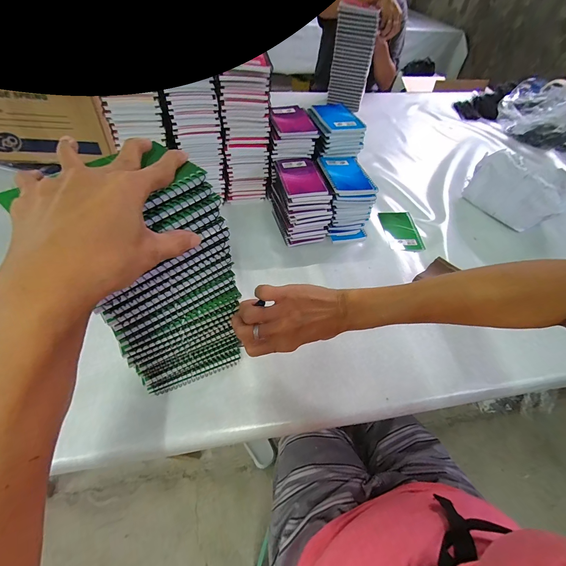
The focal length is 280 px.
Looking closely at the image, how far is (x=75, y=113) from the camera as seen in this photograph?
604 mm

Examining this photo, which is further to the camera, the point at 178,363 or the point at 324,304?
the point at 178,363

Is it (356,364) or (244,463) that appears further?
(244,463)

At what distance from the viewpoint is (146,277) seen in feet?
0.780

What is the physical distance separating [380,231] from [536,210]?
13.24 inches

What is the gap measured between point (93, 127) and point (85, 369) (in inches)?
21.06

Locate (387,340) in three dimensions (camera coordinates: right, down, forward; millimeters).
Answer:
(175, 96, 453)

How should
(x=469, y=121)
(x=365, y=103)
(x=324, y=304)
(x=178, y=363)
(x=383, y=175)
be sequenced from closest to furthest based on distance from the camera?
(x=324, y=304) → (x=178, y=363) → (x=383, y=175) → (x=469, y=121) → (x=365, y=103)

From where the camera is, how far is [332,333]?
0.309 m

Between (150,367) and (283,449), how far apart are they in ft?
1.062

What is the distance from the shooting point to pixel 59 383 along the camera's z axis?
0.141 m

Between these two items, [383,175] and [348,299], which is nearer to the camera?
[348,299]

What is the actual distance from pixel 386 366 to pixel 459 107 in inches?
51.41

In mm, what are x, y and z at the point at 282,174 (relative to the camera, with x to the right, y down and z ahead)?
(0, -224, 569)

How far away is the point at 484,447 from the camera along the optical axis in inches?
44.08

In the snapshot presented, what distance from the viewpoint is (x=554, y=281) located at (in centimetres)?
25.1

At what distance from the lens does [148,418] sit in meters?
0.371

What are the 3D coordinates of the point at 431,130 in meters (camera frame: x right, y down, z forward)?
(0.564, -0.575, 1.030)

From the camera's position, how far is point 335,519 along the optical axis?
0.391 meters

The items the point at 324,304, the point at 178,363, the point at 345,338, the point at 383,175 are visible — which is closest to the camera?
the point at 324,304

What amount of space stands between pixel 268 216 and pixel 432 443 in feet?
1.867

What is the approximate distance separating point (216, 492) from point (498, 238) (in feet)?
3.912

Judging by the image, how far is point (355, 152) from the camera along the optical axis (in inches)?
25.37
